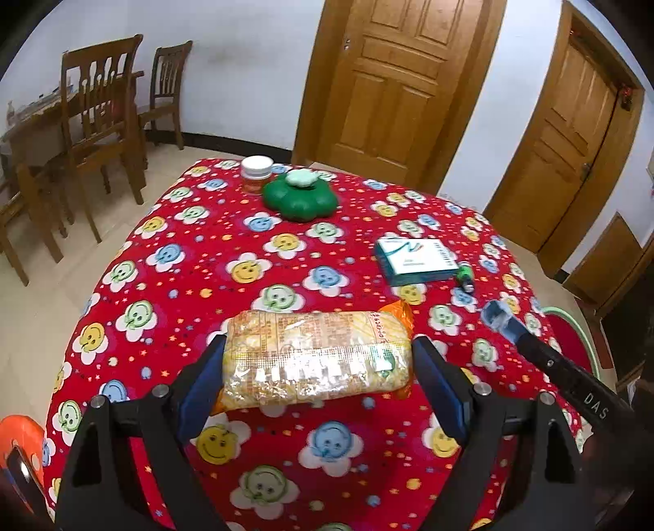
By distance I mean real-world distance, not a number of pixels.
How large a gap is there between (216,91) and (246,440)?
6.381ft

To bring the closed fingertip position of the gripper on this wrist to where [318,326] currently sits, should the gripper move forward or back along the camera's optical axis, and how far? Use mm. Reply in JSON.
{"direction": "back", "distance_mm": 22}

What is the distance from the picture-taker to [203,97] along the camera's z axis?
1353 mm

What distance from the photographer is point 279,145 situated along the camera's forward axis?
5.049ft

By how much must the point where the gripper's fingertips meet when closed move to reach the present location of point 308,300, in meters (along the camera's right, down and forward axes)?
(-0.013, -0.009, 0.082)

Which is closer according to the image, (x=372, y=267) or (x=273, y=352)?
(x=273, y=352)

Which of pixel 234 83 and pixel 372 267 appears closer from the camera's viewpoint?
pixel 372 267

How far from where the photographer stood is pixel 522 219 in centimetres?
153.2

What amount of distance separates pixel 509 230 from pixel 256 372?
7.246 ft

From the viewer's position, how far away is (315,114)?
4.617 feet

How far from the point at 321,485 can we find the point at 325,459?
0.063 ft

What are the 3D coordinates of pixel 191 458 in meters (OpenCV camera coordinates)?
(-0.083, 0.118, 0.107)

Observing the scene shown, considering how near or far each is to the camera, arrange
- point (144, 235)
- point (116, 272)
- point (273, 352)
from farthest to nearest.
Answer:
point (144, 235) > point (116, 272) > point (273, 352)

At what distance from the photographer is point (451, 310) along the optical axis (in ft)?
0.776

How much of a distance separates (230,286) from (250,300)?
0.075 feet

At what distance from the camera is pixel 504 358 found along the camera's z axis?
204 millimetres

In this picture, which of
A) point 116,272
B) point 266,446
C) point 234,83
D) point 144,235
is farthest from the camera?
point 234,83

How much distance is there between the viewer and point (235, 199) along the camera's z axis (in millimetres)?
299

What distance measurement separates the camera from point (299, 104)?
1.306m

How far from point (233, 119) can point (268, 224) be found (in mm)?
1665

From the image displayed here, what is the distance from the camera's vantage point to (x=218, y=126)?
151.1 cm

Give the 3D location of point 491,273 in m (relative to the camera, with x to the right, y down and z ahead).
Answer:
(0.239, 0.005, 0.302)

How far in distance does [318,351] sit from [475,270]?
286mm

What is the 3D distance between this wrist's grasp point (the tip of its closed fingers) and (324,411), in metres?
0.064

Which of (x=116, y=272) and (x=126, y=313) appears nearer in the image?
(x=126, y=313)

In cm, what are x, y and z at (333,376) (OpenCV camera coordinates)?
(0.4, 4.3, 9.6)

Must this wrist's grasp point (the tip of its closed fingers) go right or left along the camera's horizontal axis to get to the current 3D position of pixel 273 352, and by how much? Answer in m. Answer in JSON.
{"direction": "left", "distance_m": 0.021}
